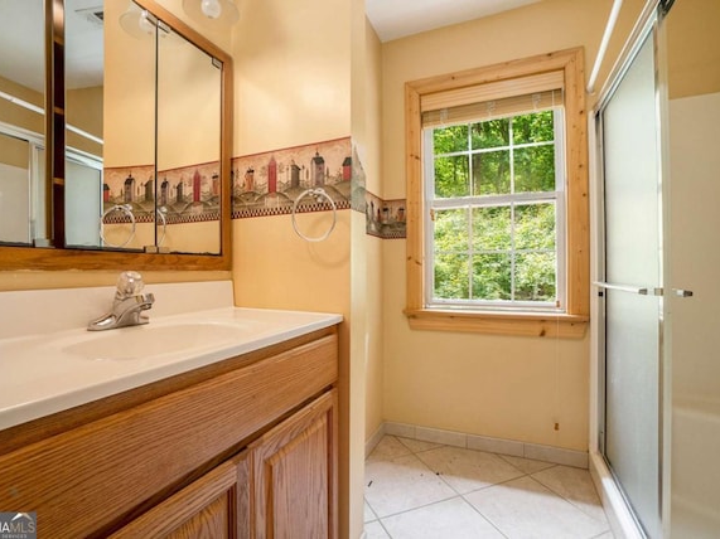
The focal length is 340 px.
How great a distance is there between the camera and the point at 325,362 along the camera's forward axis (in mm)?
1057

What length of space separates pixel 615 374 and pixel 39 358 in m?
1.99

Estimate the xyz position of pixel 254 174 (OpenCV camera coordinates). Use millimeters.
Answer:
(-418, -375, 1323)

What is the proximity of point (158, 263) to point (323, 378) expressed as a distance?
0.67 m

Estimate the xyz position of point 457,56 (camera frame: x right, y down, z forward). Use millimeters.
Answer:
(584, -1286, 2023)

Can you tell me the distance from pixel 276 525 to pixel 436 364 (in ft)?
4.71

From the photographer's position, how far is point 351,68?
116 centimetres

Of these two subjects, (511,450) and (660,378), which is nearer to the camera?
(660,378)

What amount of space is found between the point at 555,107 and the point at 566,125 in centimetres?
13

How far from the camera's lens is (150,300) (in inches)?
37.4

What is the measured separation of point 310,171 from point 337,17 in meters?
0.53

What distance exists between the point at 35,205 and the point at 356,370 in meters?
1.03

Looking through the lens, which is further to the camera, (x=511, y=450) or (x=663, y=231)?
(x=511, y=450)

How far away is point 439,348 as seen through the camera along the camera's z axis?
2.08m

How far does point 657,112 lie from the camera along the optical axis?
1.08m

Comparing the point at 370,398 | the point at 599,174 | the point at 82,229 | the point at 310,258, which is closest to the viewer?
the point at 82,229

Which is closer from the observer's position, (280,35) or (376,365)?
(280,35)

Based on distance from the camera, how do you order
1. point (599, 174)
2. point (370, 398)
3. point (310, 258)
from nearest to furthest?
point (310, 258) → point (599, 174) → point (370, 398)

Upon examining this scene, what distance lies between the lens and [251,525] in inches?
28.8

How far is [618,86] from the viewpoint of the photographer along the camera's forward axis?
4.71 feet

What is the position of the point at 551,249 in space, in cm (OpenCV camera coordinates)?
(110, -11, 193)

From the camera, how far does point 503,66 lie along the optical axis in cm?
192

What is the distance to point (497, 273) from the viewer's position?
2029 millimetres
